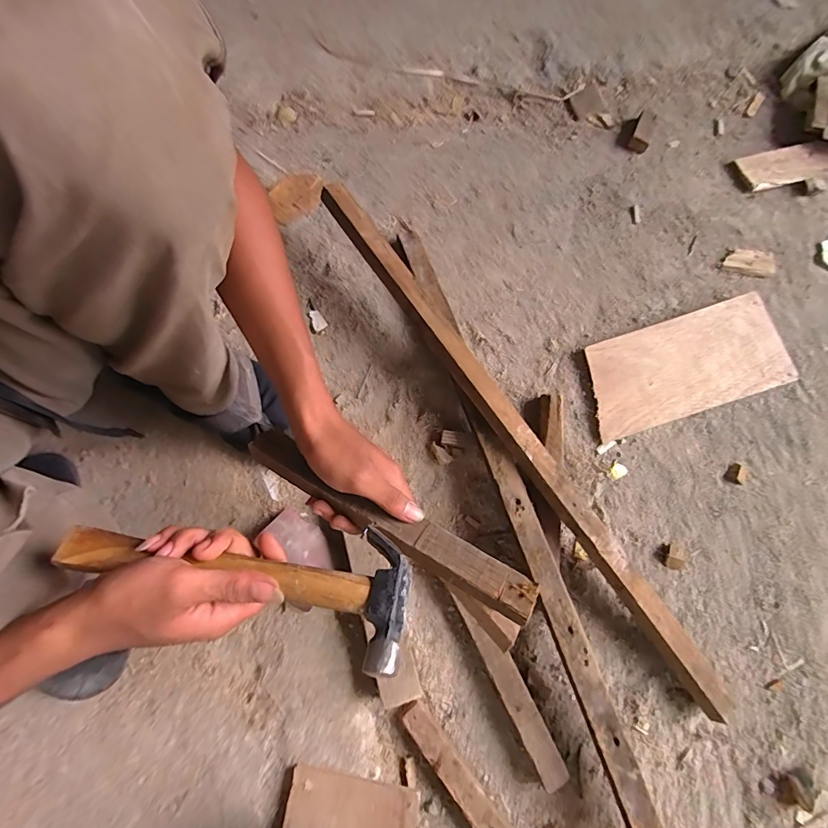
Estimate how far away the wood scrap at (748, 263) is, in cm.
62.6
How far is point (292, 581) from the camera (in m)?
0.28
